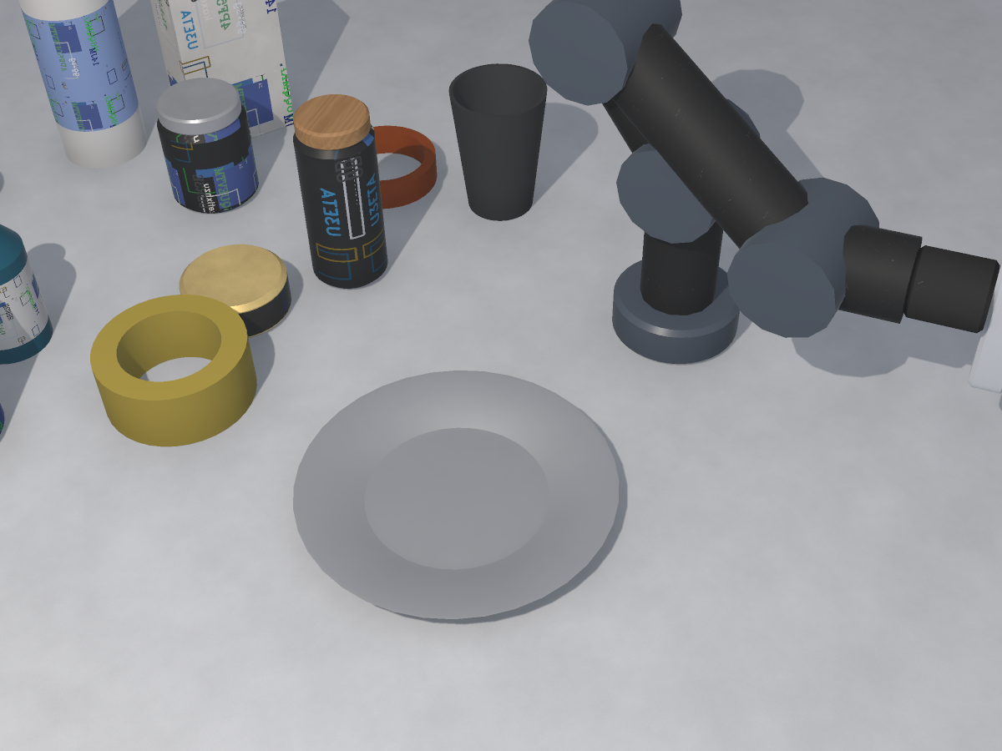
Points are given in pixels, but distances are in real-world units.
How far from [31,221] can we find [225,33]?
23.7 centimetres

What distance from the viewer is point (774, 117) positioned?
1.23 meters

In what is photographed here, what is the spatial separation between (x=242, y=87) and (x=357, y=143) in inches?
10.29

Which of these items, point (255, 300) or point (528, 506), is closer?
point (528, 506)

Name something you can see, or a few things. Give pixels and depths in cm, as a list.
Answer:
- jar (207, 145): 108.6 cm
- plate (456, 494): 90.0 cm

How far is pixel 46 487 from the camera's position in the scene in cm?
91.7

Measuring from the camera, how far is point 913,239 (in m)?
0.83

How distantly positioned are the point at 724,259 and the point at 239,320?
40.3cm

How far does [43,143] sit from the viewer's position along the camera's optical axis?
1.22m

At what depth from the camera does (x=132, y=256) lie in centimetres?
110.1

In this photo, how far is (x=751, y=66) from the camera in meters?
1.30

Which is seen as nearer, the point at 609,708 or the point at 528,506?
the point at 609,708

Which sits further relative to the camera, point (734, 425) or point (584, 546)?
point (734, 425)

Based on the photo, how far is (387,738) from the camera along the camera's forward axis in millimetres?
771

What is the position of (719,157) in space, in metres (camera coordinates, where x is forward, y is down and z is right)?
(0.846, -0.142, 0.142)

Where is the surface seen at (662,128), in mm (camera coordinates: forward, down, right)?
(858, -164, 107)

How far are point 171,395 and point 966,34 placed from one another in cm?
90.4

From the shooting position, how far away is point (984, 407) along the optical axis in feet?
3.14
